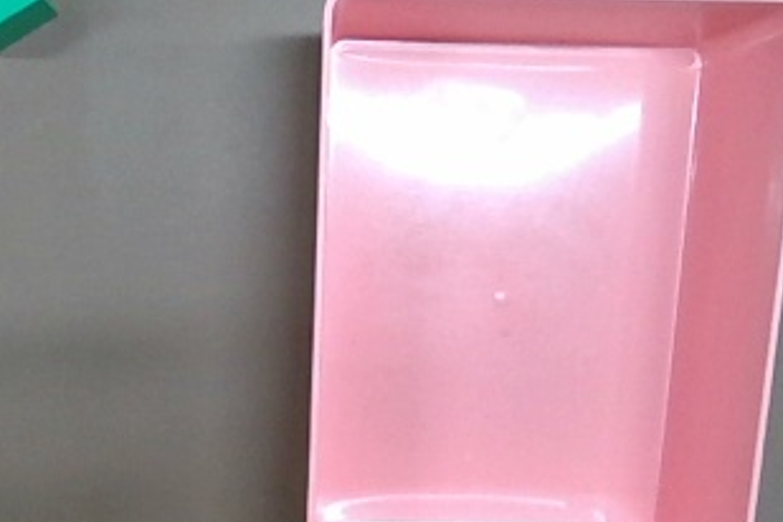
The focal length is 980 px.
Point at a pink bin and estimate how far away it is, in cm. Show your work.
Pixel: (558, 171)
Edges: (318, 292), (779, 309)
Span in pixels = sqrt((779 - 318)**2 + (309 - 292)**2) = 461 px
Real span ~ 25.3 cm
Depth = focal length * real span / span in pixels = 980 * 25.3 / 461 = 53.8 cm
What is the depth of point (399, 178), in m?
0.585
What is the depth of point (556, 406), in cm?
61.4
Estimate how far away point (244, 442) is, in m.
0.617
